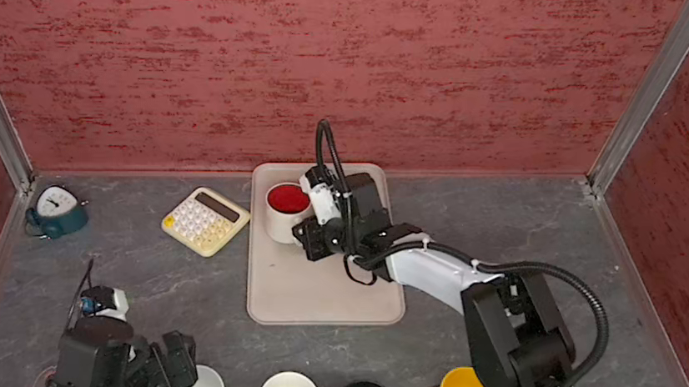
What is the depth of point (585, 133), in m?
1.184
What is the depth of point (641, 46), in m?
1.037
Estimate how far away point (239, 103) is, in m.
1.122
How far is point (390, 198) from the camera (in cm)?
118.7
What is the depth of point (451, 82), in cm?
108.9
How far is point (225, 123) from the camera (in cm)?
117.2
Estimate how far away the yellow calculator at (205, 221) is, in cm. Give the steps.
True size ≈ 12.8 cm
Endpoints: (182, 244), (228, 198)
Apparent size = √((228 − 182)² + (244 − 198)²) = 65 px
Focal length ≈ 600 px
Depth = focal length × true size / apparent size = 600 × 12.8 / 65 = 118.2 cm
